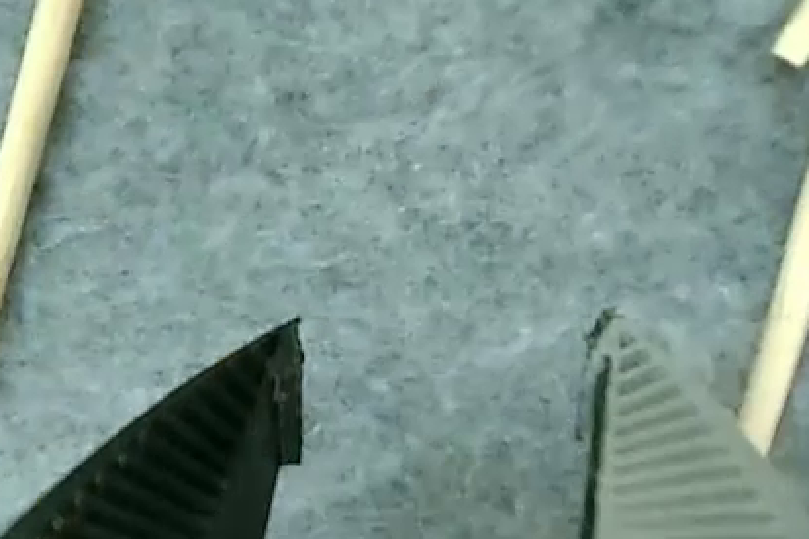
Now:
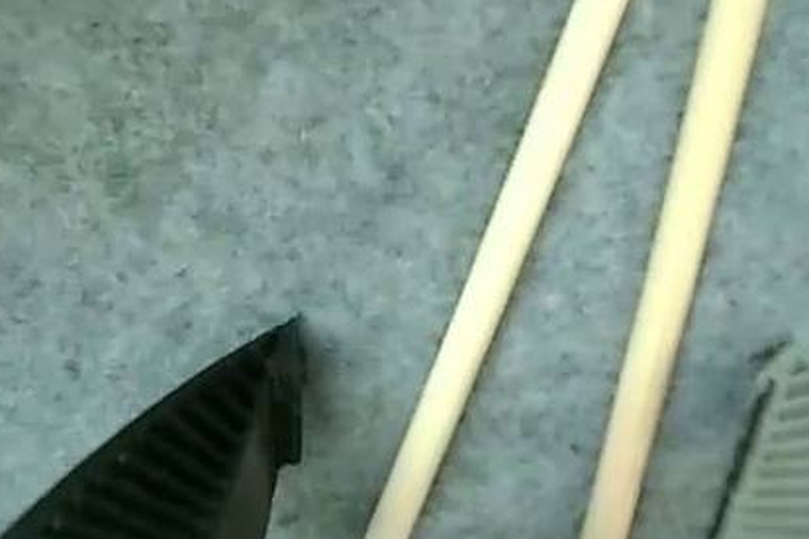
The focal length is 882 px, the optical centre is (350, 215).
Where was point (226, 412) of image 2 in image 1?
on the gripper
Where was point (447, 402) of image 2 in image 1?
out of view
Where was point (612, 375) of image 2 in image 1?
out of view
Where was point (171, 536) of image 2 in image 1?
on the gripper
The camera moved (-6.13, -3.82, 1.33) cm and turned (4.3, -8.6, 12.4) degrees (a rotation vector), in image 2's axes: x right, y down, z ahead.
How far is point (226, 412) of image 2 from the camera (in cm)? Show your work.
Match in image 1: it moves with the camera, so can't triangulate
Depth ≈ 10.6 cm
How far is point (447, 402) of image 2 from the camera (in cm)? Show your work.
Match in image 1: out of view, so can't triangulate
Depth ≈ 11.3 cm
